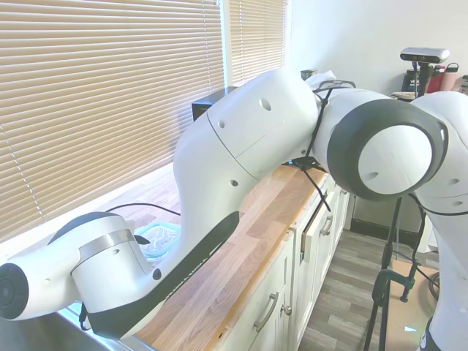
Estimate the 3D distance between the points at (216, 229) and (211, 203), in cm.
3.4
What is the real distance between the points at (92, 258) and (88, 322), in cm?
22.3
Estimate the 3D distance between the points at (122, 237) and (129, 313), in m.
0.103
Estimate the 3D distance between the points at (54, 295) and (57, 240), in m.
0.074
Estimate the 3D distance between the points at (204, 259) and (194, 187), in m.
0.095
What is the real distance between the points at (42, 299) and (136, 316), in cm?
12.3
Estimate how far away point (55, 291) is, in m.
0.389
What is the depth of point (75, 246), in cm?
39.3
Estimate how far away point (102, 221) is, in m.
0.414
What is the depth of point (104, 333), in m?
0.374
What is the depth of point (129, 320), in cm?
37.0
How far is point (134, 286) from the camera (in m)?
0.387
